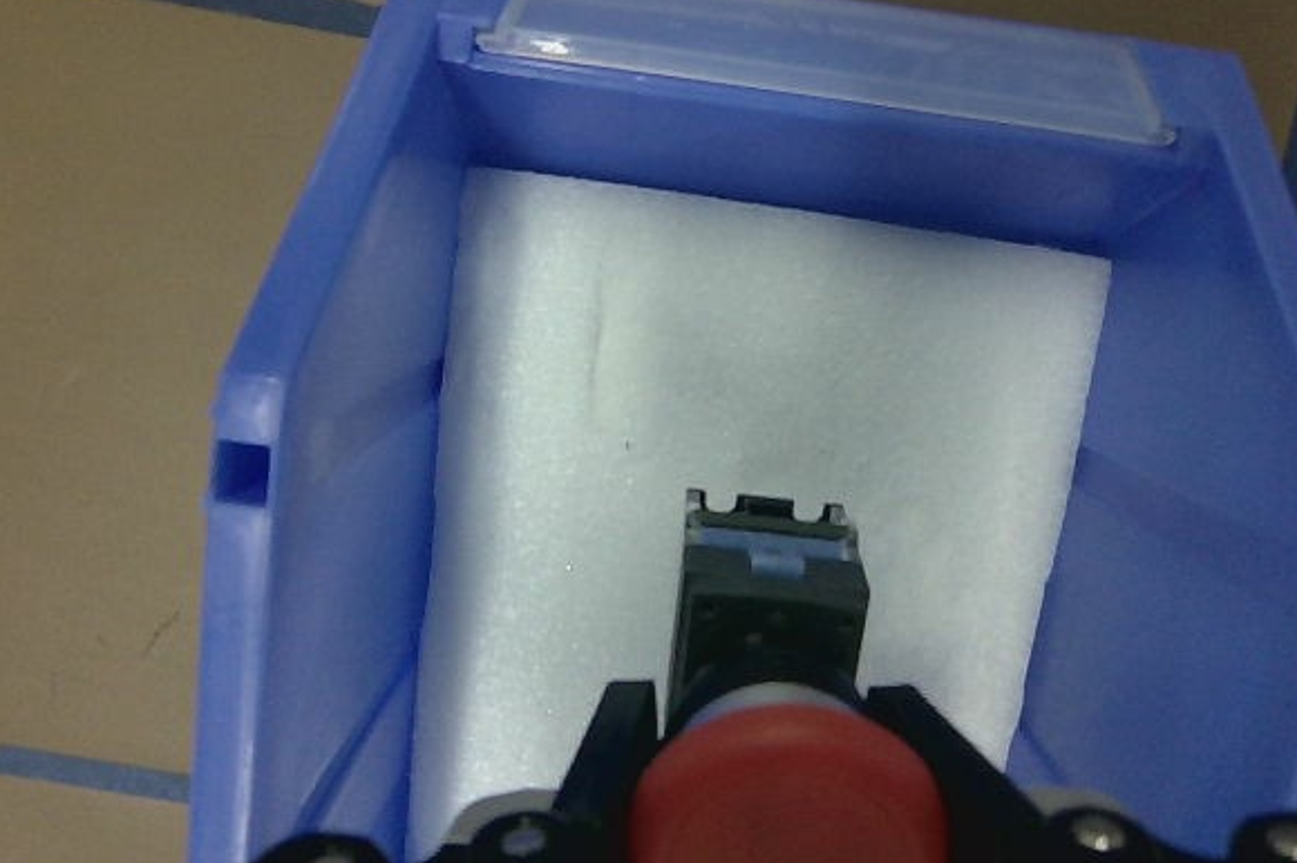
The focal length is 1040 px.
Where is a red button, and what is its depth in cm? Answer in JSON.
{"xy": [790, 801], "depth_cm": 11.6}
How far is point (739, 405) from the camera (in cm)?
28.3
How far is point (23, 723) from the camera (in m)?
0.323
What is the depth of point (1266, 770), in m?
0.189
